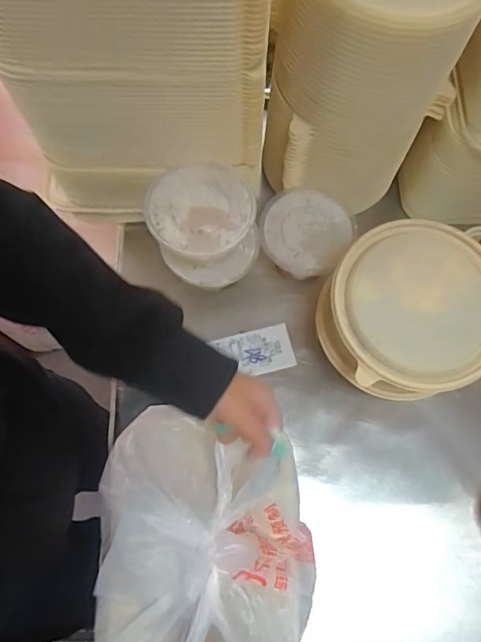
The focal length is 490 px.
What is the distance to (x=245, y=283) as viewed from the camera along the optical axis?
0.646 m

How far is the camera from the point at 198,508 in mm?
465

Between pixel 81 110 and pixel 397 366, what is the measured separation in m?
0.387

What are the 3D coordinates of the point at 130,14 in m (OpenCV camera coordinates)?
(-0.084, -0.233, 0.389)

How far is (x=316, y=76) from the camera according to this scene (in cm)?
49.0

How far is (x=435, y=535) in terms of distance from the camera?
0.543 metres

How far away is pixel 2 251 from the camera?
1.178 feet

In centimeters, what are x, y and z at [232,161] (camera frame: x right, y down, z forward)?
(-0.8, -17.0, 53.9)

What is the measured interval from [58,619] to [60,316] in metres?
0.402

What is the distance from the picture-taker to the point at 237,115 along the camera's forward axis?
0.482 meters

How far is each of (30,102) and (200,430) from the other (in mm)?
361

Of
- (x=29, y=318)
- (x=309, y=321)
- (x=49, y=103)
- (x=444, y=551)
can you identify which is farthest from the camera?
(x=309, y=321)

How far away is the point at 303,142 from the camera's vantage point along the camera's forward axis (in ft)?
1.797

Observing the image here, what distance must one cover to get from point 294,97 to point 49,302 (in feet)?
1.088

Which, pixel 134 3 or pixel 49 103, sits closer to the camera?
pixel 134 3

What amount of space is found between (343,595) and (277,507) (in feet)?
0.485

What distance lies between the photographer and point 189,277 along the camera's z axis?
0.565 meters

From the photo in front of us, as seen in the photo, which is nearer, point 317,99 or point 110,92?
point 110,92

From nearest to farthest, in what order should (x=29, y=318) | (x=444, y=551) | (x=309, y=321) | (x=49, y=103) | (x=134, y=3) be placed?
(x=134, y=3), (x=29, y=318), (x=49, y=103), (x=444, y=551), (x=309, y=321)

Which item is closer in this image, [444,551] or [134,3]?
[134,3]

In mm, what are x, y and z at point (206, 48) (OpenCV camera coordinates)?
(-27, -223, 415)

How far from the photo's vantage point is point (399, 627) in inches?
20.36

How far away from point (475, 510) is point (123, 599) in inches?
15.56
